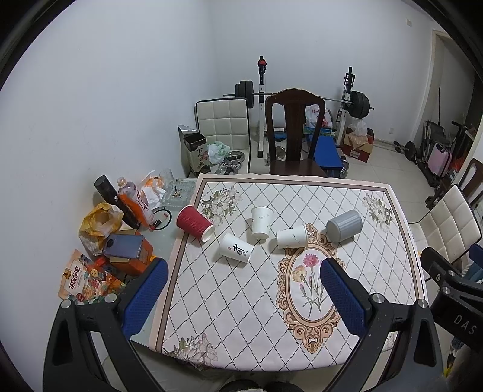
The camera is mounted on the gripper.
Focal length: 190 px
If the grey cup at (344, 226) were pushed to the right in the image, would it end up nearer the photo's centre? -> no
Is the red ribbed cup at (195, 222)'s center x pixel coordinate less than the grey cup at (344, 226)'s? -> yes
